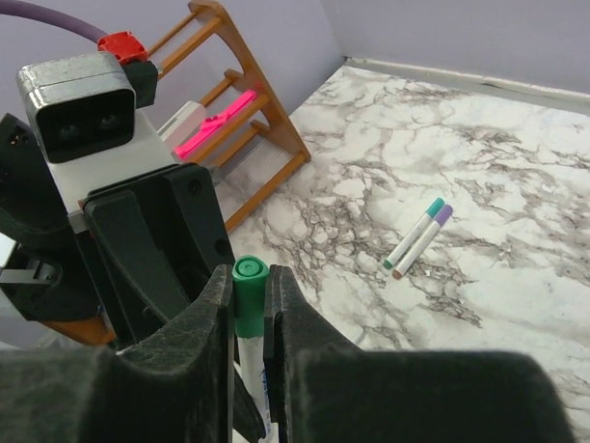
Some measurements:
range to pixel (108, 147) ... 20 cm
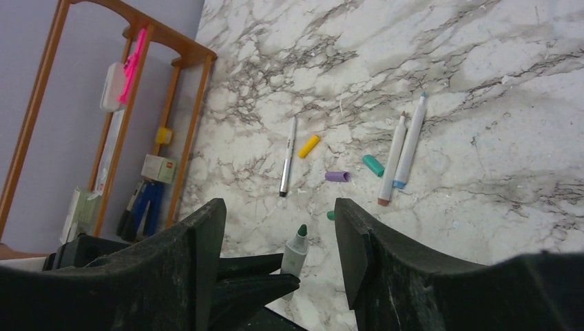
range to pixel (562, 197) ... 24 cm
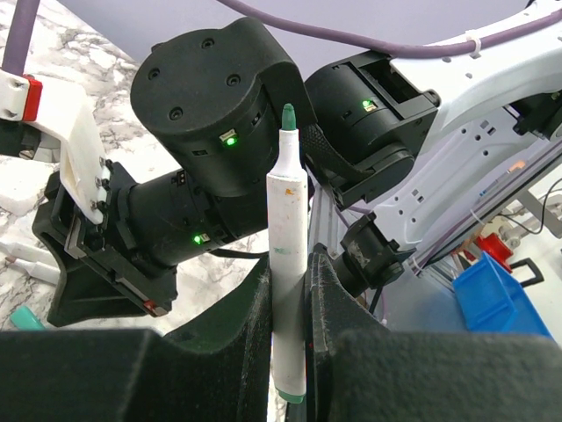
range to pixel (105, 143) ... 49 cm
